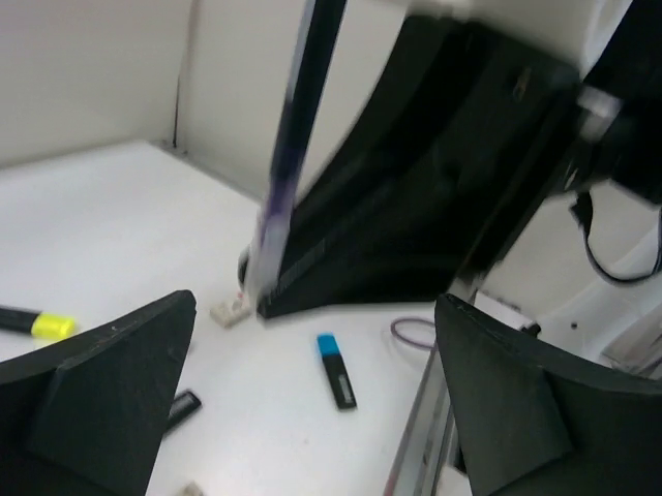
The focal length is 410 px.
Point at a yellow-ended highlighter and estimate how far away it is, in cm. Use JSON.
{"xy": [44, 326], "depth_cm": 42.0}
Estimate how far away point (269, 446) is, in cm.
40.9
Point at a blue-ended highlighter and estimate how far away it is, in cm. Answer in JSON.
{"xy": [332, 359], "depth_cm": 51.3}
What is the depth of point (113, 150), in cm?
79.4
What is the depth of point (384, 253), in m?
0.150
